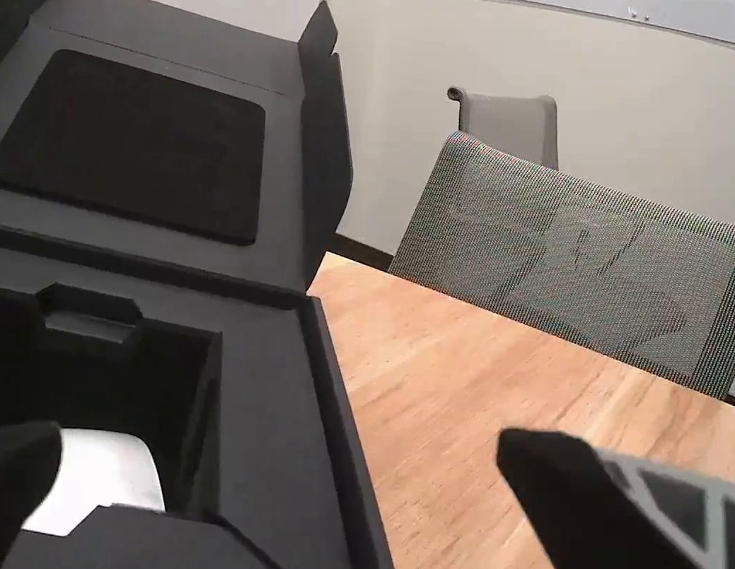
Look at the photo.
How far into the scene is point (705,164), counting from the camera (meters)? 2.25 m
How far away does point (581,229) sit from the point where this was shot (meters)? 0.89 m
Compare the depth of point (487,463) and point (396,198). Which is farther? point (396,198)
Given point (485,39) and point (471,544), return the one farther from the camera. point (485,39)
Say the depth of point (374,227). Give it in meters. 2.98 m
